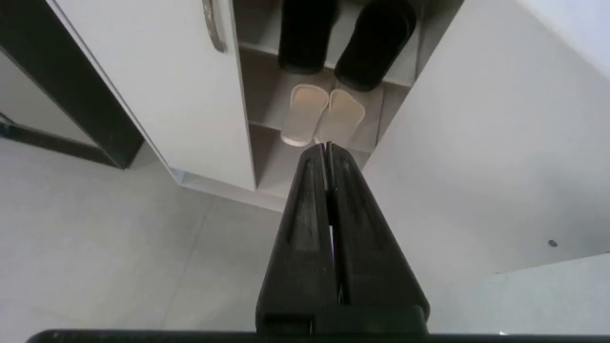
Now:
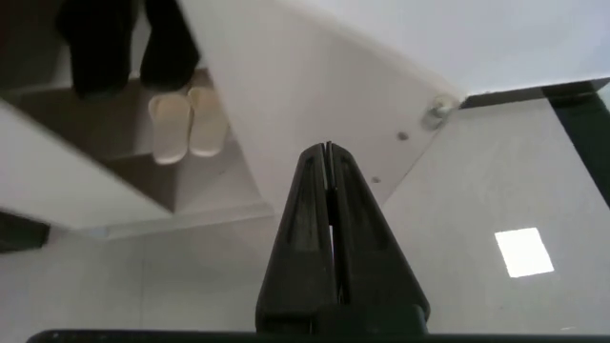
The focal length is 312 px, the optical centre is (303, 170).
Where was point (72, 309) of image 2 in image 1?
[131, 235]
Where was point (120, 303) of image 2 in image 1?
[173, 248]
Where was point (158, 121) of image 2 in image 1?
[294, 105]
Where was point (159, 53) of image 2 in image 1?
[358, 55]
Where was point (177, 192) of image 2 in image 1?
[266, 172]
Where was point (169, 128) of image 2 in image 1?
[301, 115]
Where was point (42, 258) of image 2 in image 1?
[121, 179]
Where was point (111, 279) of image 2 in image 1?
[173, 223]
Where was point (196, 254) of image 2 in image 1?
[256, 233]
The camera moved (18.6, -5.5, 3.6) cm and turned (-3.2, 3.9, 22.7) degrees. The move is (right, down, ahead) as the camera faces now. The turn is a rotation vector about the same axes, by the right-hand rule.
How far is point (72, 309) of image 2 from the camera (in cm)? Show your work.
In image 1: (131, 235)
Lens distortion: small
Without the rotation = (131, 235) rotated by (3.2, -3.9, -22.7) degrees = (142, 286)
Disparity in x = 142 - 72 = 70 px
Pixels from centre = 142 - 303 = -161 px
Depth = (focal length * move right - pixels from centre * move ahead) / disparity = (312 * 18.6 - (-161) * 3.6) / 70 = (5803.2 - (-579.6)) / 70 = 6382.8 / 70 = 91.2 cm
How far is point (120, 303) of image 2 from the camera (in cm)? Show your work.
In image 1: (173, 248)
Lens distortion: small
Without the rotation = (173, 248) rotated by (3.2, -3.9, -22.7) degrees = (188, 280)
Disparity in x = 188 - 120 = 68 px
Pixels from centre = 188 - 303 = -115 px
Depth = (focal length * move right - pixels from centre * move ahead) / disparity = (312 * 18.6 - (-115) * 3.6) / 68 = (5803.2 - (-414)) / 68 = 6217.2 / 68 = 91.4 cm
